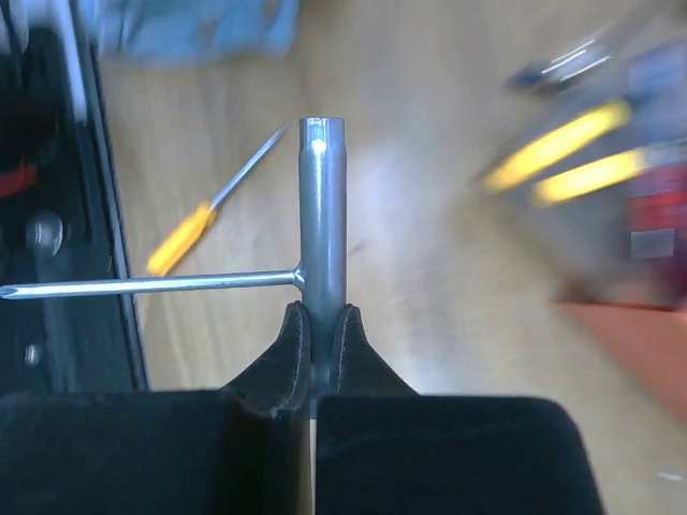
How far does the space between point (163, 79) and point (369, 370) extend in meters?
0.360

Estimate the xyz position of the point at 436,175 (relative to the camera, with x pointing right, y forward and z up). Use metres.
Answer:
(0.075, 0.352, 0.071)

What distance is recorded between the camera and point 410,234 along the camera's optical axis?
35.0 centimetres

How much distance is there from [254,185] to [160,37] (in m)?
0.141

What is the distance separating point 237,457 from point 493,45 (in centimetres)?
40.0

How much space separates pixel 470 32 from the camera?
0.358 metres

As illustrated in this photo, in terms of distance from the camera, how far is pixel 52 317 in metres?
0.346

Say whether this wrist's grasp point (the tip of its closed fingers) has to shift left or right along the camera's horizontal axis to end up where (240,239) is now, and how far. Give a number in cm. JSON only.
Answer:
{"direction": "left", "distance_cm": 8.1}

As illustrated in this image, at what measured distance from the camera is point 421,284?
34.8 cm

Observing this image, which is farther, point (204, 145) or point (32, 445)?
point (204, 145)

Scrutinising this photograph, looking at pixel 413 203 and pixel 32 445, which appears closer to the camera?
pixel 32 445

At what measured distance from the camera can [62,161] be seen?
35.1 cm

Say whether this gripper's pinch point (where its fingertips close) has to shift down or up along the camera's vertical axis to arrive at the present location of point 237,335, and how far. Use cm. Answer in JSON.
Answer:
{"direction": "down", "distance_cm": 4.2}

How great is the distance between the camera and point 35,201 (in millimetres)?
349

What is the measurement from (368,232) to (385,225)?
0.015 meters

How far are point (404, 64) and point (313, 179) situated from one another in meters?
0.279

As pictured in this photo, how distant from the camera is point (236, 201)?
1.153 ft

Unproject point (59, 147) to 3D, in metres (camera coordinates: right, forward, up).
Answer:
(-0.241, 0.350, 0.094)

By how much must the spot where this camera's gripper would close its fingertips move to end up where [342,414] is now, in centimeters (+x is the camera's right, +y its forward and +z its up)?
(0.6, -11.6, 0.8)

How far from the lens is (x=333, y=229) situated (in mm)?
128

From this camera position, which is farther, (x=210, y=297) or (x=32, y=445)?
(x=210, y=297)

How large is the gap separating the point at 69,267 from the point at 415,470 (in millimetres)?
396

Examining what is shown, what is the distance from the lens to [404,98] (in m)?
0.356

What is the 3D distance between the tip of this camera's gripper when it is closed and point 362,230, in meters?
0.207

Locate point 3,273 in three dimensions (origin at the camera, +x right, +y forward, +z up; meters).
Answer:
(-0.284, 0.345, -0.011)
